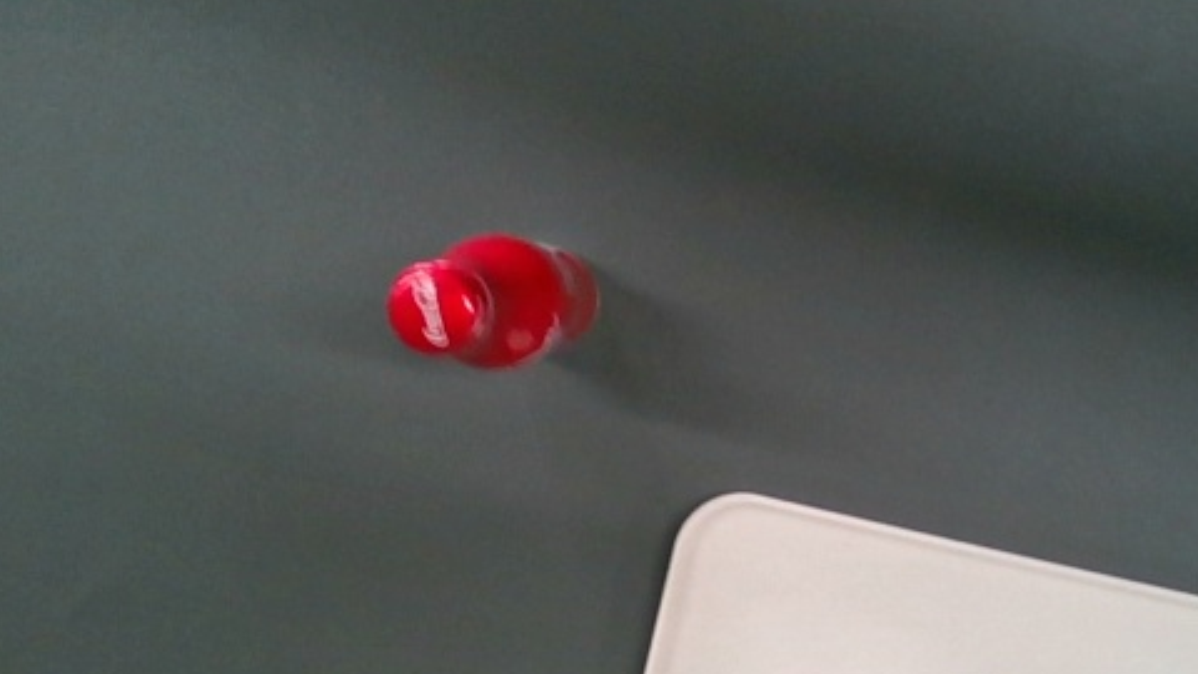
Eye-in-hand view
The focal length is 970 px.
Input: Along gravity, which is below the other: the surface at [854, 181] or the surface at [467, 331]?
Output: The surface at [854, 181].
